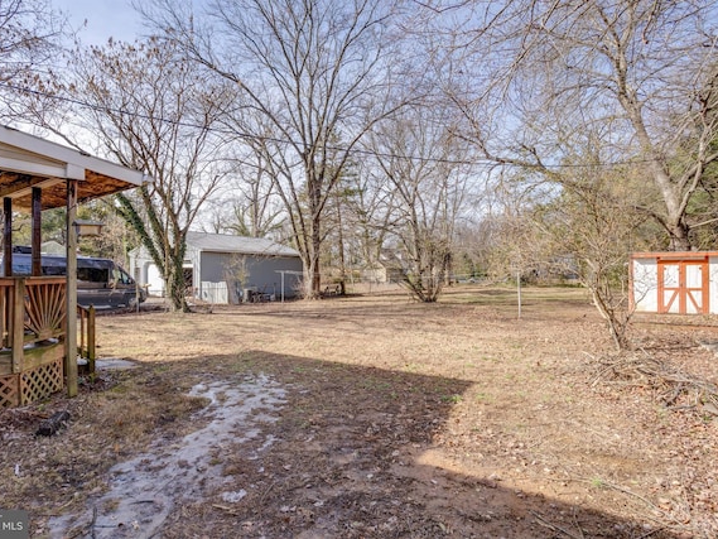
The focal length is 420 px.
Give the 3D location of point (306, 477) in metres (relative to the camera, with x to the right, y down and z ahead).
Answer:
(-0.40, 1.56, 3.10)

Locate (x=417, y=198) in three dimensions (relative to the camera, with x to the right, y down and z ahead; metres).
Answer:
(2.55, -3.13, 18.49)

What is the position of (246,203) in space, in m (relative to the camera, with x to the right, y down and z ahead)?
(-8.45, -4.92, 30.90)

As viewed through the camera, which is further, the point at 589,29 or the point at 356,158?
the point at 356,158

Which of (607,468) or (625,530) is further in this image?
(607,468)

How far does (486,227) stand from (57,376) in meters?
12.6

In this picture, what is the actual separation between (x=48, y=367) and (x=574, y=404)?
630 centimetres

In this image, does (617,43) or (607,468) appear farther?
(617,43)

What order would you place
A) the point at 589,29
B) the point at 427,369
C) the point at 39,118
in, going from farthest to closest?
1. the point at 39,118
2. the point at 427,369
3. the point at 589,29

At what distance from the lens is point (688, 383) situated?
16.2 feet

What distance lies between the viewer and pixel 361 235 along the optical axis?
16.9 m

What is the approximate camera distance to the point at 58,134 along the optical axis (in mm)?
12694

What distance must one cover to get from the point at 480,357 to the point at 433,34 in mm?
5343

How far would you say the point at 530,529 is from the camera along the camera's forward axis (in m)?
2.50

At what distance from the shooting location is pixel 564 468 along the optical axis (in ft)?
10.8

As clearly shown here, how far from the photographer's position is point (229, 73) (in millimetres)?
17160

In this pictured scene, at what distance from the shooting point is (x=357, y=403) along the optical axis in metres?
5.00

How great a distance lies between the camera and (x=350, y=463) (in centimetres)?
335

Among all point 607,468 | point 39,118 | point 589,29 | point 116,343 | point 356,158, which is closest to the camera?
point 607,468

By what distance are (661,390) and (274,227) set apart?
2698 cm

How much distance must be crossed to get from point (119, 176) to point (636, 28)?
6.38m

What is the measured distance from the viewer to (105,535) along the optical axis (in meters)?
2.35

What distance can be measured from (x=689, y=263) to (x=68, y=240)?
15269 millimetres
